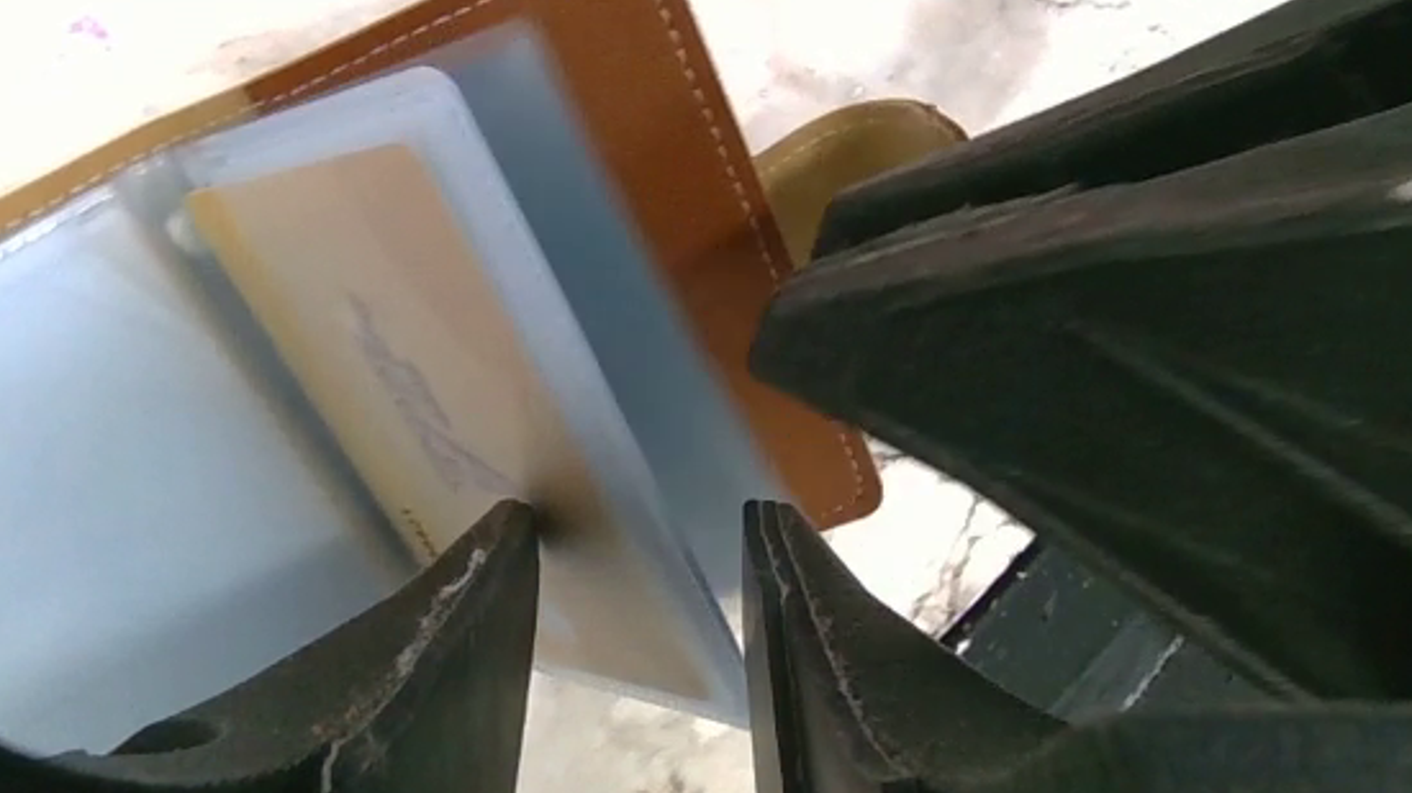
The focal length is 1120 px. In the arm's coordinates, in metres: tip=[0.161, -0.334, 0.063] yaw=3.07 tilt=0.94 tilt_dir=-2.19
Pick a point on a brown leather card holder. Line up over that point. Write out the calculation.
Brown leather card holder: pixel (640, 42)
Spot straight below the gripper: (645, 525)
Offset right in the picture ≈ 0.024 m
Offset up in the picture ≈ 0.072 m
Picture right, in the arm's axes = (cos(yaw), sin(yaw)) = (cos(3.07), sin(3.07)) = (-0.997, 0.072)
Picture up, in the arm's axes = (-sin(yaw), cos(yaw)) = (-0.072, -0.997)
Move = offset right × picture right + offset up × picture up = 0.024 × (-0.997, 0.072) + 0.072 × (-0.072, -0.997) = (-0.029, -0.070) m
New position = tip + move = (0.161, -0.334) + (-0.029, -0.070) = (0.132, -0.404) m
Length of the move = √((-0.029)² + (-0.070)²) = 0.076 m
Lined up before the move (within 0.02 m)? 0.076 ≥ 0.02, so no
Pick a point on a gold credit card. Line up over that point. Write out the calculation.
Gold credit card: pixel (373, 347)
Spot straight below the gripper: (645, 525)
Offset right in the picture ≈ -0.028 m
Offset up in the picture ≈ 0.024 m
Picture right, in the arm's axes = (cos(yaw), sin(yaw)) = (cos(3.07), sin(3.07)) = (-0.997, 0.072)
Picture up, in the arm's axes = (-sin(yaw), cos(yaw)) = (-0.072, -0.997)
Move = offset right × picture right + offset up × picture up = -0.028 × (-0.997, 0.072) + 0.024 × (-0.072, -0.997) = (0.026, -0.026) m
New position = tip + move = (0.161, -0.334) + (0.026, -0.026) = (0.187, -0.360) m
Length of the move = √(0.026² + (-0.026)²) = 0.037 m
Lined up before the move (within 0.02 m)? 0.037 ≥ 0.02, so no
